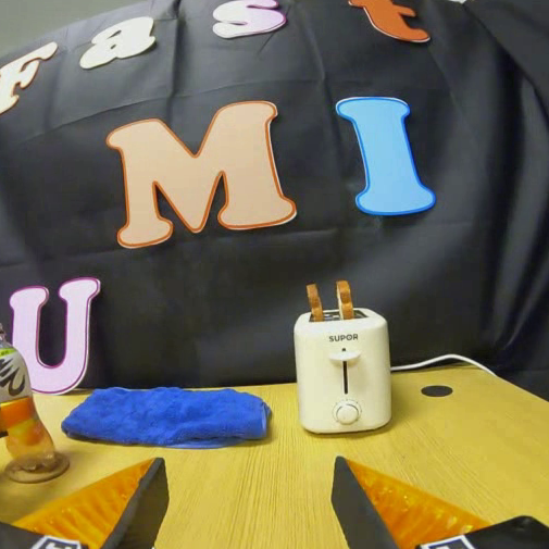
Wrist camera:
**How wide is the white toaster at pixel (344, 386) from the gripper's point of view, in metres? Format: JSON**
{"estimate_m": 0.123}

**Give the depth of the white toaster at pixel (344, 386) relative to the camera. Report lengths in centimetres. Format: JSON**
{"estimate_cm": 42.2}

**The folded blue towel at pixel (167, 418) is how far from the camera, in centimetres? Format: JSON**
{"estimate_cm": 50.9}

